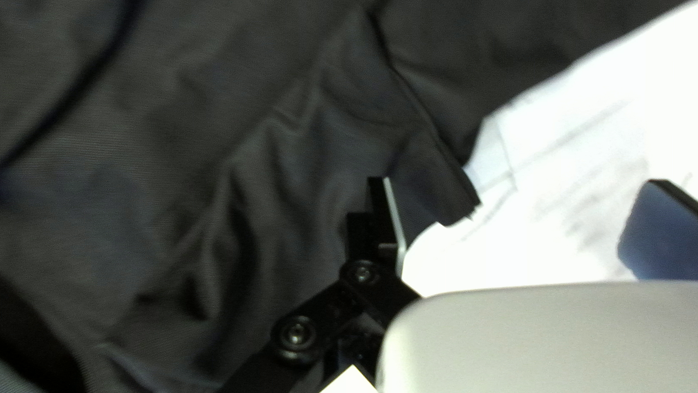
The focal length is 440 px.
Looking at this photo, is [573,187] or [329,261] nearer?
[329,261]

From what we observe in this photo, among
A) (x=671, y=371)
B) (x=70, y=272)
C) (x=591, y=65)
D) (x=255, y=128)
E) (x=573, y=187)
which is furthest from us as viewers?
(x=573, y=187)

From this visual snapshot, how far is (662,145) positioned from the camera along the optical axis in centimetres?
29.8

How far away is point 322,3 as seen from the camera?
18.0 cm

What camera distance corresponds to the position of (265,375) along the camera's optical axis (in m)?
0.087

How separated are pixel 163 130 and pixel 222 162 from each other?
2.7 cm

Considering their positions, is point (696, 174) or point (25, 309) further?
point (696, 174)

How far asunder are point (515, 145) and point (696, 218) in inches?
5.66

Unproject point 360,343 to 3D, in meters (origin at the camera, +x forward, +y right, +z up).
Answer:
(0.104, 0.003, -0.034)

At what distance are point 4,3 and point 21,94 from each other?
1.24 inches

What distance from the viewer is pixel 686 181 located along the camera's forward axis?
0.321 m

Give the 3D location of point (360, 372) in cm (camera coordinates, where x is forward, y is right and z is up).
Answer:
(10.6, 0.3, -4.2)

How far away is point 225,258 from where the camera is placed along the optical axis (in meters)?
0.206

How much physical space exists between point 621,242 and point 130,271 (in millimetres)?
205

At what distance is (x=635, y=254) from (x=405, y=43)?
0.117 metres

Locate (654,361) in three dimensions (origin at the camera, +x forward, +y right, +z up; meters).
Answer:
(0.066, 0.044, -0.024)

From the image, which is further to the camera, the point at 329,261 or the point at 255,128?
the point at 329,261

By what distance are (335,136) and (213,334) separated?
0.116 meters

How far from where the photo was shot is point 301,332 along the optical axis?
0.093 m

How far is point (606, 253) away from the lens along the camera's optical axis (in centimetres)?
33.5

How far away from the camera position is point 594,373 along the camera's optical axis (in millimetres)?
65

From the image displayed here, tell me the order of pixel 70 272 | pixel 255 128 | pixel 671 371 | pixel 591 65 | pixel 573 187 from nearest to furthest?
pixel 671 371, pixel 255 128, pixel 70 272, pixel 591 65, pixel 573 187

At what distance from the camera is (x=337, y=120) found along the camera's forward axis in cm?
19.5
